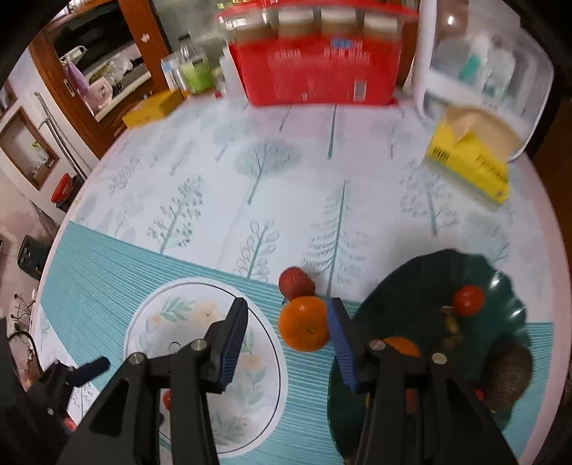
- What is the true 3D distance from pixel [141, 319] to pixel [368, 89] (inches)?
- 19.3 inches
- What depth would a depth sensor at the camera report for pixel [189, 353] (inches)?
- 2.7 inches
- How much distance lies between pixel [189, 353] and pixel [286, 426], point to point (inches)?
- 5.9 inches
- What depth does the camera see pixel [368, 89] at (inches)?
- 11.5 inches
- Where along the depth axis is pixel [394, 308], counting from the camera (inches)?
- 6.7 inches
